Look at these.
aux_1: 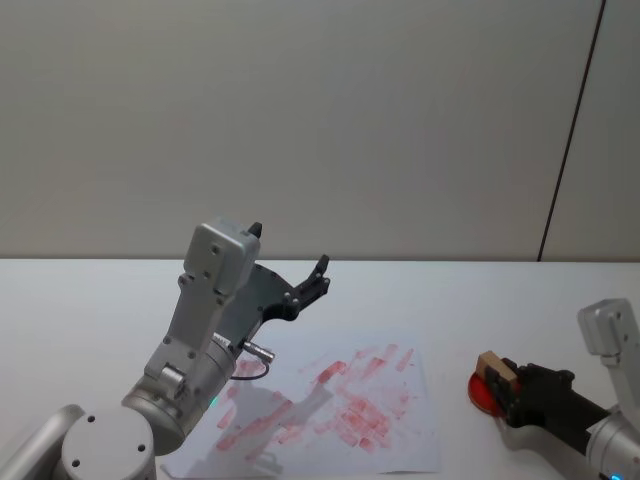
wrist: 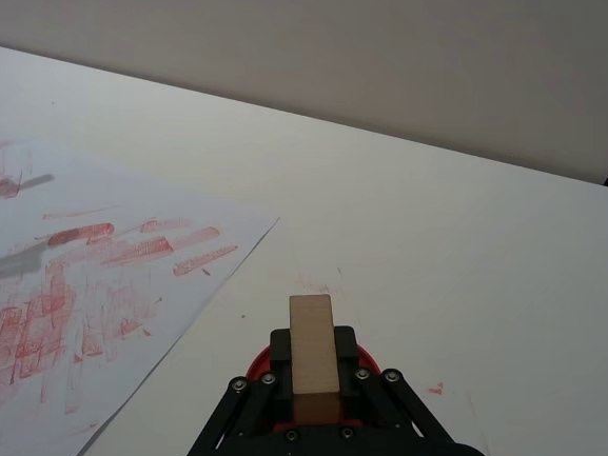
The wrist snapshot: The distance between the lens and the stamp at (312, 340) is 153 mm.
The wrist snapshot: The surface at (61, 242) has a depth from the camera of 268 mm.
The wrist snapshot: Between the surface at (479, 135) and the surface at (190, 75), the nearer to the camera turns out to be the surface at (479, 135).
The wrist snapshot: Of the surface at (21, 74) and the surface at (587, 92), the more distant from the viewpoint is the surface at (21, 74).
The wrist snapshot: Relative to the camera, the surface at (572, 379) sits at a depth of 198 mm.
